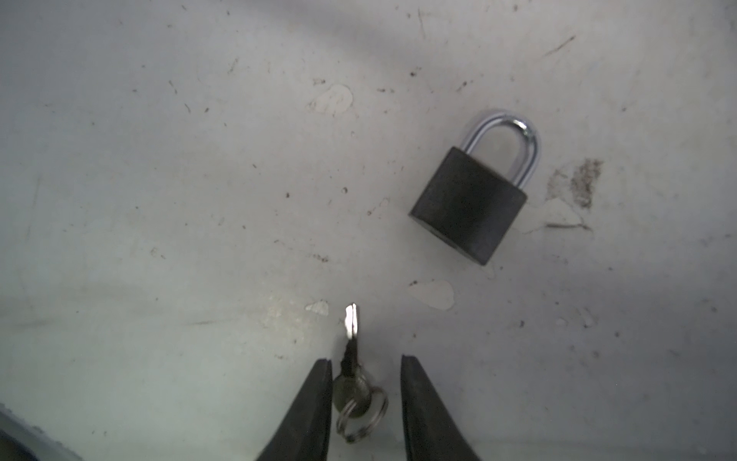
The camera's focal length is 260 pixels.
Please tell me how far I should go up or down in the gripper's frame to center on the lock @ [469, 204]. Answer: 0.053 metres up
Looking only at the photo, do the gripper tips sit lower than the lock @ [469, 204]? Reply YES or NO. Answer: YES
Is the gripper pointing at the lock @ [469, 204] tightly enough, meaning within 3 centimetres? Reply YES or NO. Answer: NO
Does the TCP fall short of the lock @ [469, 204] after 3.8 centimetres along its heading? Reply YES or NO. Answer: NO
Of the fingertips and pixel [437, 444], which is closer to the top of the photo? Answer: The fingertips
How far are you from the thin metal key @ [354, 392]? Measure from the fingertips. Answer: Approx. 0.011 metres
